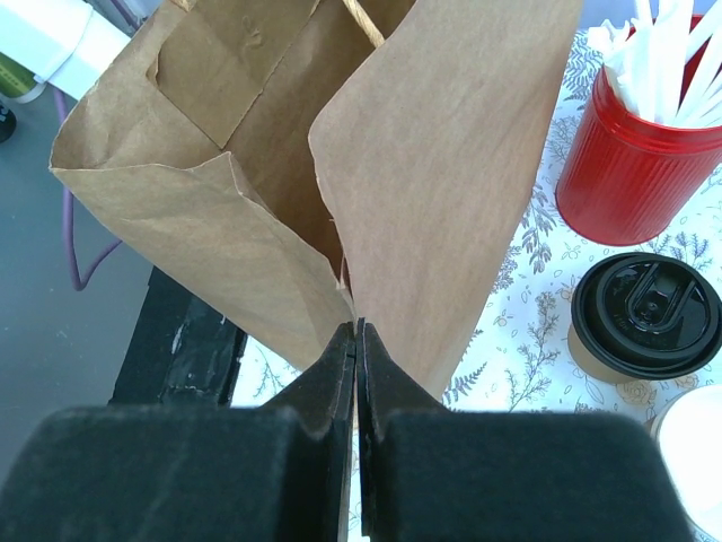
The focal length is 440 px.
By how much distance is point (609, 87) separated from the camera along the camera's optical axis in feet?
0.979

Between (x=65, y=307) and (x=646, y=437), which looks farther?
(x=65, y=307)

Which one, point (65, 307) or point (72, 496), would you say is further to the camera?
point (65, 307)

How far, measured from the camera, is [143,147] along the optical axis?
0.720ft

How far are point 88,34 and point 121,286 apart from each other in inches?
10.88

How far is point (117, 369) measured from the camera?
45.7cm

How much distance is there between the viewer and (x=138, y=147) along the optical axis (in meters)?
0.217

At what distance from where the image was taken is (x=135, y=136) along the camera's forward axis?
0.216m

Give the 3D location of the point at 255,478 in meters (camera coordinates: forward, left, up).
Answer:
(0.031, 0.007, -0.014)

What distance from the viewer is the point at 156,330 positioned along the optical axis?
1.533 feet

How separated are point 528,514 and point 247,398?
0.417 m

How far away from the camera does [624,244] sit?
0.402 meters

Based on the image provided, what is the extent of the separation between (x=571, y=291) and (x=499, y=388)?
11.1cm

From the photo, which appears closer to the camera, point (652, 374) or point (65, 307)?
point (652, 374)

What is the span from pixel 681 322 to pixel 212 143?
0.999 ft

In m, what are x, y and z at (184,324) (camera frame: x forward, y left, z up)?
(0.464, 0.186, -0.051)

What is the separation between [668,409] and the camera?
259 millimetres

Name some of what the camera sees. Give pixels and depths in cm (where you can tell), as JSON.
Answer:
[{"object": "open brown paper bag", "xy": [451, 147]}, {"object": "takeout coffee", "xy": [645, 313], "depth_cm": 28.2}]
